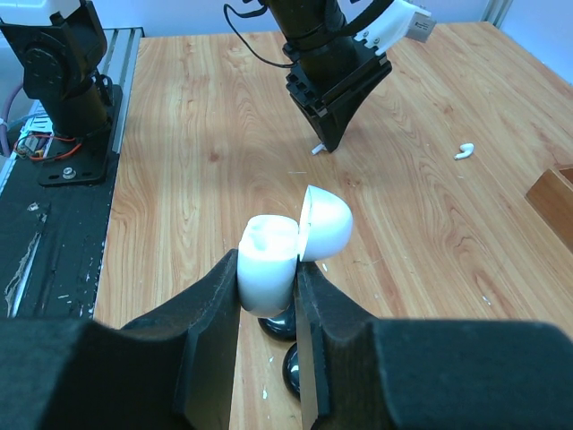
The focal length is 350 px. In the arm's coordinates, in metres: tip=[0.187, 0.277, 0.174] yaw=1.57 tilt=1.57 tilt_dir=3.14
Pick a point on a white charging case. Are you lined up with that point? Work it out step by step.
White charging case: at (267, 246)
Spot straight below the gripper: (268, 258)
Gap right in the picture ≈ -0.001 m
Gap up in the picture ≈ -0.012 m (measured parallel to the ground, though from here the point appears above the landing spot)
Picture right, in the arm's axes = (cos(yaw), sin(yaw)) = (cos(1.57), sin(1.57)) = (0.001, 1.000)
Picture up, in the arm's axes = (-sin(yaw), cos(yaw)) = (-1.000, 0.001)
Move = gap right * picture right + gap up * picture up = -0.001 * (0.001, 1.000) + (-0.012) * (-1.000, 0.001) = (0.012, -0.001) m
Target = tip + move = (0.187, 0.277) + (0.012, -0.001) = (0.199, 0.276) m
Distance to move = sqrt(0.012^2 + (-0.001)^2) = 0.012 m
Lined up (within 0.02 m)? 0.012 < 0.02, so yes
